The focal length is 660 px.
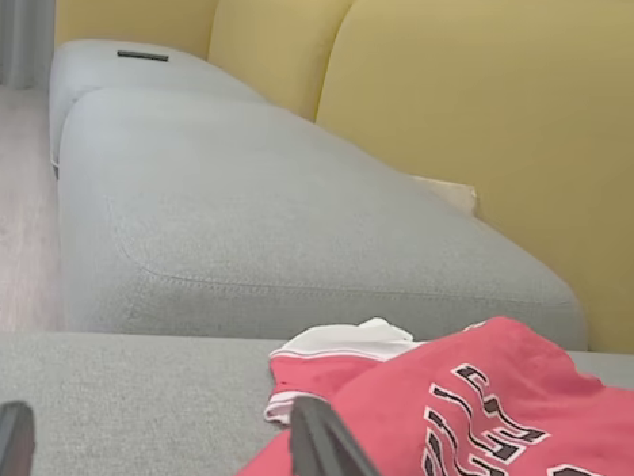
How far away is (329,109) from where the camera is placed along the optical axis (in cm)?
169.1

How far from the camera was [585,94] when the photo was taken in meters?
0.963

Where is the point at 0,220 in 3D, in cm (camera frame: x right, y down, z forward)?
(-77.7, -5.8, 156.2)

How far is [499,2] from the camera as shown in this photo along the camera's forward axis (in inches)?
47.15

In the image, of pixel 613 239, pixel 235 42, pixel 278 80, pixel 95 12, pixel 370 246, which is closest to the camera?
pixel 370 246

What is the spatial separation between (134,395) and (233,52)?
2.246 m

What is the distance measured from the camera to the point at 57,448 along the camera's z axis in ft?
0.917

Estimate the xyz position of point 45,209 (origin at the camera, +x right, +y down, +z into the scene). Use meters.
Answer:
(-0.716, -0.088, 1.707)

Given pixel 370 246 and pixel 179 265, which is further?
pixel 370 246

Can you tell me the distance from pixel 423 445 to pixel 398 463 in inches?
0.86

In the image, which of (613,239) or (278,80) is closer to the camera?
(613,239)

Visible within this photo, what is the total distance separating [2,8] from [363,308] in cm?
331.2

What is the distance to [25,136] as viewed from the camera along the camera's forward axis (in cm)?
242.3

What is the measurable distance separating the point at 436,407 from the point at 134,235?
44.5cm

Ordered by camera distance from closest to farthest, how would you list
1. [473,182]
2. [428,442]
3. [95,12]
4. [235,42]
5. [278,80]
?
[428,442]
[473,182]
[278,80]
[235,42]
[95,12]

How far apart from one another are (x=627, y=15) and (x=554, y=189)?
0.216 meters

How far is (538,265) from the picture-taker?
898 mm

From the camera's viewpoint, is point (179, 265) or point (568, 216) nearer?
point (179, 265)

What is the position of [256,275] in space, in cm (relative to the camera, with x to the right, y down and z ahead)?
(-5.9, 3.7, 66.6)

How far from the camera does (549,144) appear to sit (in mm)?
1002

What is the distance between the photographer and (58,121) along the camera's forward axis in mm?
1689

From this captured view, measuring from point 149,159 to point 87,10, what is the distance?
205.8 cm

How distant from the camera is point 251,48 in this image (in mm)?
2269
